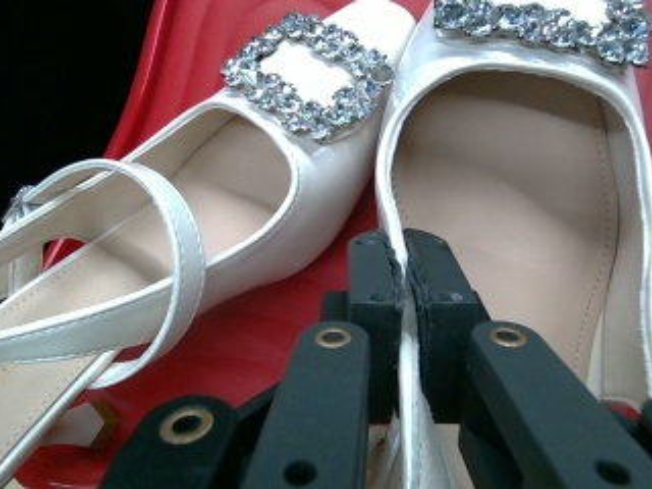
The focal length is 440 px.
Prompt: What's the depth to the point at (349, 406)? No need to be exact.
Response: 6 cm

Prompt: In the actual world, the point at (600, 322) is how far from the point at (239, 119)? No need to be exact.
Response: 14 cm

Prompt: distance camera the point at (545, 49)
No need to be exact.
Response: 11 cm

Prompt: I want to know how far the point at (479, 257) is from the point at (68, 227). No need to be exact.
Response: 14 cm

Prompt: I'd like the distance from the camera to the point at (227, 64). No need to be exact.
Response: 16 cm

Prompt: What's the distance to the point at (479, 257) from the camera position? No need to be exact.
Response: 15 cm

